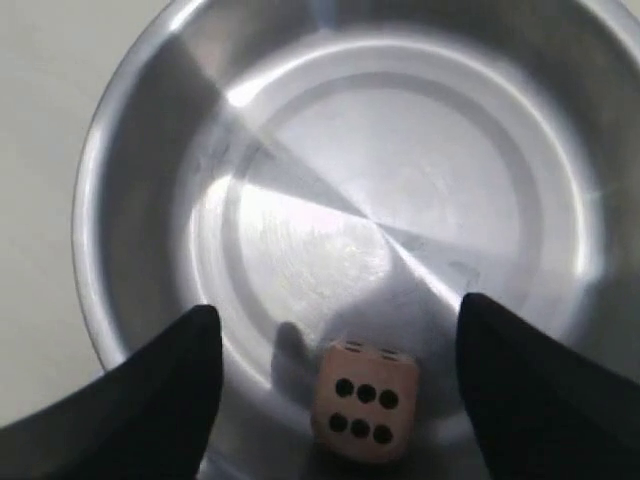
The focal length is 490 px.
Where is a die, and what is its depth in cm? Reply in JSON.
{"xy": [363, 412], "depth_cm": 13.8}
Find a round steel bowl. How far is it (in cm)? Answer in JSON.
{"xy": [321, 169], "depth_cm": 18.6}
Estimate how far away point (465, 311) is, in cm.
11.1
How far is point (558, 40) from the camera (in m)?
0.153
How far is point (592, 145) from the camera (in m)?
0.159
